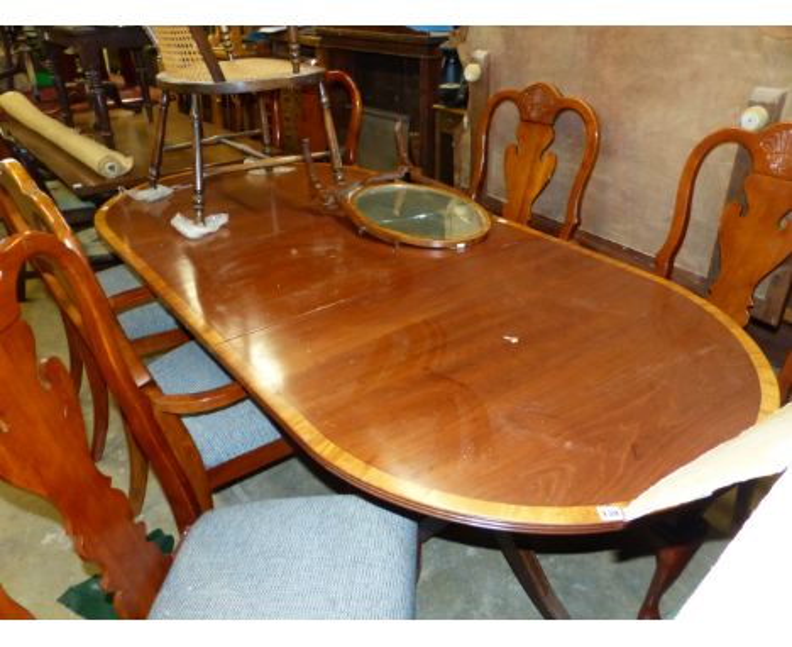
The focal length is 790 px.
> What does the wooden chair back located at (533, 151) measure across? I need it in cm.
Roughly 45.1 cm.
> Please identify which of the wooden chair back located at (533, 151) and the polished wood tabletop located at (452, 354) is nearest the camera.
The polished wood tabletop.
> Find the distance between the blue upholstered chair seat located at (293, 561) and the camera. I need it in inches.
Roughly 63.9 in.
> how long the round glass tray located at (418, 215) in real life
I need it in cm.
Roughly 41.9 cm.
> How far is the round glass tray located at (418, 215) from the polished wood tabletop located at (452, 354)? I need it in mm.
Roughly 681 mm.
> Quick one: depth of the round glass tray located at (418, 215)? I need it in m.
Roughly 2.259 m.
